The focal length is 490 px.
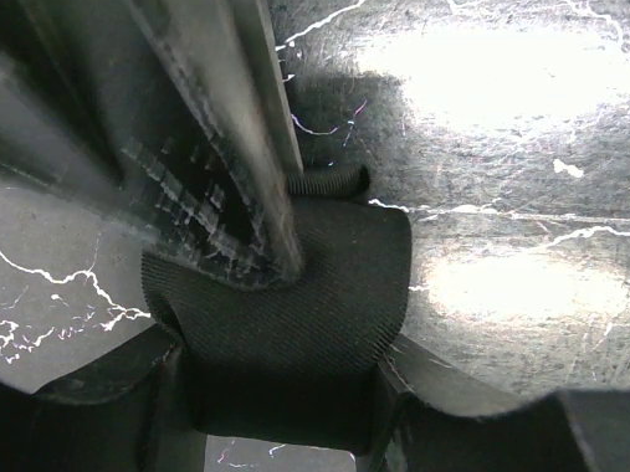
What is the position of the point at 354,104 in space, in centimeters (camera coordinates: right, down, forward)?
(1.1, -3.7, 13.9)

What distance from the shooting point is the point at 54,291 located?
161 millimetres

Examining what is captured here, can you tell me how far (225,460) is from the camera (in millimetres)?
172

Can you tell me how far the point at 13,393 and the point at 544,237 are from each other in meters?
0.14

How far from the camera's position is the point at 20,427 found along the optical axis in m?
0.07

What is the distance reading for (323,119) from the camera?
0.14 metres

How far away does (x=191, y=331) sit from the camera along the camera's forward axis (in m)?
0.11

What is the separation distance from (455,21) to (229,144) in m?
0.09

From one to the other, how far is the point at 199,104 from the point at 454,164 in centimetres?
9.2

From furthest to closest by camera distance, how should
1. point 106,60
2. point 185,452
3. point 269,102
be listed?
1. point 185,452
2. point 269,102
3. point 106,60

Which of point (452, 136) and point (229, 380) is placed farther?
point (452, 136)

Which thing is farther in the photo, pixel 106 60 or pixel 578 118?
pixel 578 118

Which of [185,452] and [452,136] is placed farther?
[452,136]

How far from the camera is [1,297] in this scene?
163mm

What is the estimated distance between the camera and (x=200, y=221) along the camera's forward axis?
0.281 ft

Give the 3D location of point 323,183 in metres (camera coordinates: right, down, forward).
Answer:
(0.002, -0.015, 0.142)

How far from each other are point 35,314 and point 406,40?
0.15 m

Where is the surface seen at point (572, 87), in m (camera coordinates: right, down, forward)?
(0.070, -0.040, 0.134)

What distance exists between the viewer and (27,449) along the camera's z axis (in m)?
0.07

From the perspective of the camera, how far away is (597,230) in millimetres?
143

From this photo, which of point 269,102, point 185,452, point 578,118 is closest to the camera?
point 269,102

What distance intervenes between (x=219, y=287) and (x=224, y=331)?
0.034 feet

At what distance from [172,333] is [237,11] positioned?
74mm
